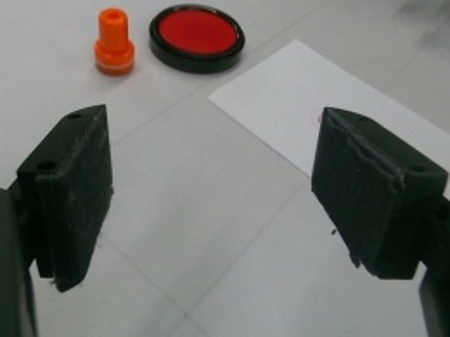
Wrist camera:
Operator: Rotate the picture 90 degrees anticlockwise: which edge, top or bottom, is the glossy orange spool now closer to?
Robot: bottom
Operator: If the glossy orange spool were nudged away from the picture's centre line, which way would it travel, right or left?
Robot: left
